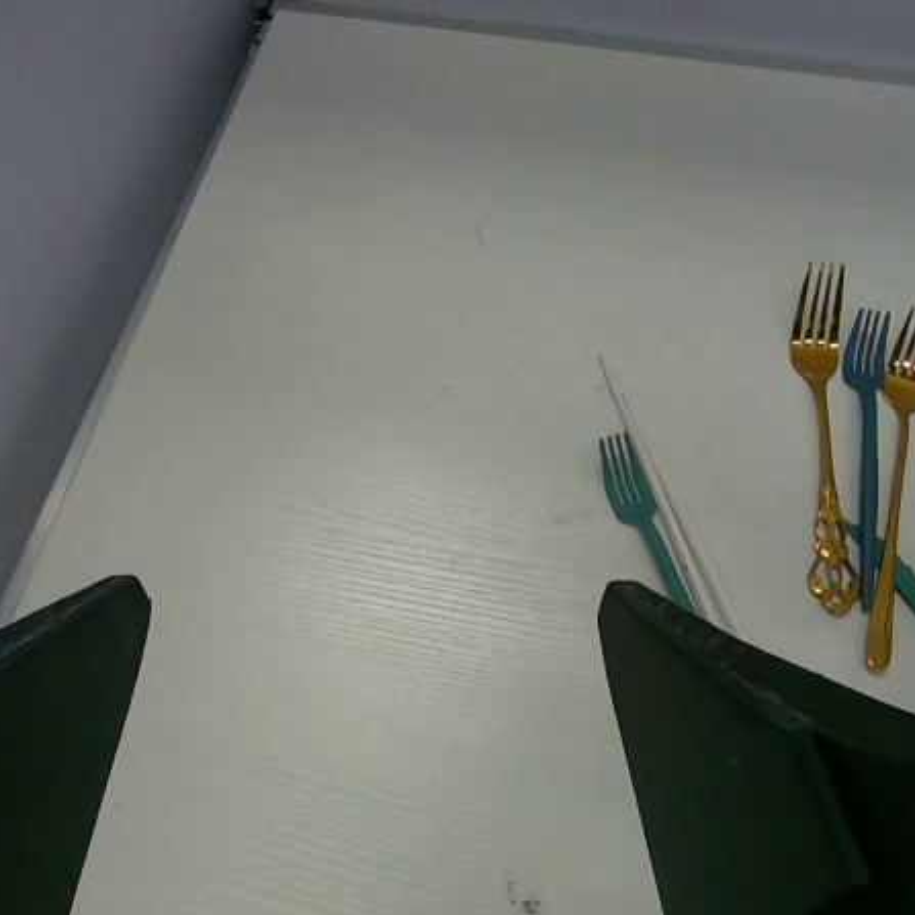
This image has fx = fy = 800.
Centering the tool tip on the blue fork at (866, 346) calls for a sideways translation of 27.1cm to the right.
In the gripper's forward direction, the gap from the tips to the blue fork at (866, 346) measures 27.8cm.
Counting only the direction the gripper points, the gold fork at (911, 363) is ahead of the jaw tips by 26.6cm.
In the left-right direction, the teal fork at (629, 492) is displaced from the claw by 12.6cm to the right.
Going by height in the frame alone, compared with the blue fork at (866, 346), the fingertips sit lower.
